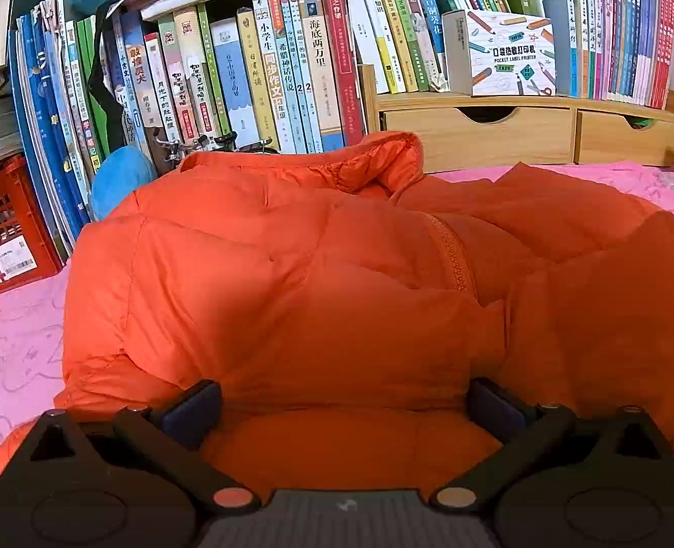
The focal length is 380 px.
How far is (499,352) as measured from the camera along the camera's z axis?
131mm

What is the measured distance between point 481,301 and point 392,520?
0.365 feet

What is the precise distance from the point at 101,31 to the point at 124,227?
0.29 m

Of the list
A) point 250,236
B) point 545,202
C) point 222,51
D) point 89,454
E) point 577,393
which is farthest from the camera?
point 222,51

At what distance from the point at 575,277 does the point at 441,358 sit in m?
0.07

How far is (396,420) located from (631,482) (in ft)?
0.27

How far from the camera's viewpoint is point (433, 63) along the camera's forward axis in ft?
1.24

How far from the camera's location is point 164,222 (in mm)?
135

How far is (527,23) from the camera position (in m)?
0.30

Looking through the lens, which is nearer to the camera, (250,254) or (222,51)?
(250,254)

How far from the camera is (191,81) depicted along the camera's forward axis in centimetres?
33.0

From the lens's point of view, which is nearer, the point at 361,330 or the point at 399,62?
the point at 361,330

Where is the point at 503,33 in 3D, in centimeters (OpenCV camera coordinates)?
(16.7, -24.9, 30.5)

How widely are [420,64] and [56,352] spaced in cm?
44.8

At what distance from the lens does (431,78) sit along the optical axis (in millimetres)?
385

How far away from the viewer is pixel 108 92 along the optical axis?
0.29 meters

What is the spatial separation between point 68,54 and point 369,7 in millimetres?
320

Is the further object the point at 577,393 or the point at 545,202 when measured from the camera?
the point at 545,202

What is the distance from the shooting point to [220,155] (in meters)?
0.24

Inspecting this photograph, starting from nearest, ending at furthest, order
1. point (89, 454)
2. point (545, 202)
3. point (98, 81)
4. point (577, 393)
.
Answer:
point (89, 454) → point (577, 393) → point (545, 202) → point (98, 81)

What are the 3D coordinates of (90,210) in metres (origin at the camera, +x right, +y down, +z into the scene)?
(-0.261, -0.071, 0.337)

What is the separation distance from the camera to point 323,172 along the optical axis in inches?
10.50

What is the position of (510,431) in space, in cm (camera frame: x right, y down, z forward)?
(5.0, 4.5, 9.5)
